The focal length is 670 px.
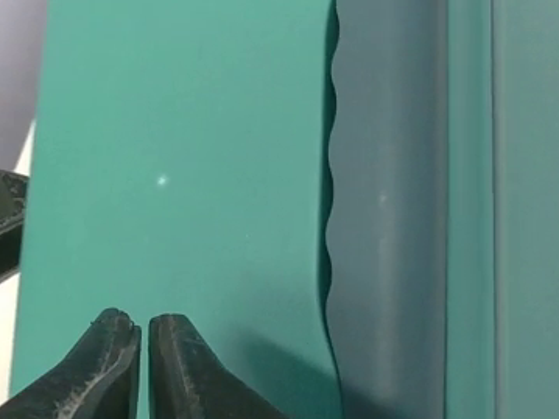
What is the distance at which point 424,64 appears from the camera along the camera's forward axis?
149 mm

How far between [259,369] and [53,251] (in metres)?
0.084

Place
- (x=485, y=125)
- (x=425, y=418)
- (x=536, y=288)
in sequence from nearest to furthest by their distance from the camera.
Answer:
1. (x=425, y=418)
2. (x=485, y=125)
3. (x=536, y=288)

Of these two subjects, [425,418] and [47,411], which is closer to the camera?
[47,411]

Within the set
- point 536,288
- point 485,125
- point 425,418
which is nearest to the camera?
point 425,418

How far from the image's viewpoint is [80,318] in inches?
7.25

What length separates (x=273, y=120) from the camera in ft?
0.533

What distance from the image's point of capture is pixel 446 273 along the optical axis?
14.3cm

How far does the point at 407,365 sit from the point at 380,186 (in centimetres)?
3.7

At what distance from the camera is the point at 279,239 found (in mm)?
155

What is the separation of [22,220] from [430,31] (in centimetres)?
15.2

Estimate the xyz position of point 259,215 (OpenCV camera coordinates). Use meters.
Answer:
(-0.005, 0.002, 0.159)

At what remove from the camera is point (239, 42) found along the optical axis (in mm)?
173

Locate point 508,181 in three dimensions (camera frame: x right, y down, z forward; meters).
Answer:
(0.051, -0.006, 0.165)

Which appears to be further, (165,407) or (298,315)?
(298,315)

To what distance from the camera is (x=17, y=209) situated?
23.1 cm

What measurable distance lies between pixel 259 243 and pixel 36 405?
8.2 centimetres

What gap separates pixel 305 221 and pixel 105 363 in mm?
64

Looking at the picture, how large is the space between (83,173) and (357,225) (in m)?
0.092

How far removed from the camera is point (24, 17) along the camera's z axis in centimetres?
54.2

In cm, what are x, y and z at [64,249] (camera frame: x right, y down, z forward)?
(-6.5, 1.2, 19.7)

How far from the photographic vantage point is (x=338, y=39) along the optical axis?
0.522 feet

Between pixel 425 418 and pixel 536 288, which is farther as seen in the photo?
pixel 536 288
